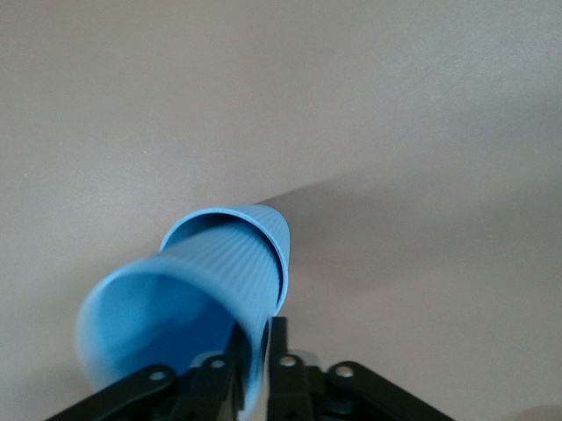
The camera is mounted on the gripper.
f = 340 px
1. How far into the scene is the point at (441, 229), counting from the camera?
Approx. 282 mm
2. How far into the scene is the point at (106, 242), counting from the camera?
Approx. 334 mm
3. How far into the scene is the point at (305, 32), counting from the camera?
Approx. 271 mm
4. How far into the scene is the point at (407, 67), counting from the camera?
Approx. 264 mm
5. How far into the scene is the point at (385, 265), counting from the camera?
Approx. 295 mm
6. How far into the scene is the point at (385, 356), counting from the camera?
Approx. 310 mm
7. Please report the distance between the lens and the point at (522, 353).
Approx. 290 mm
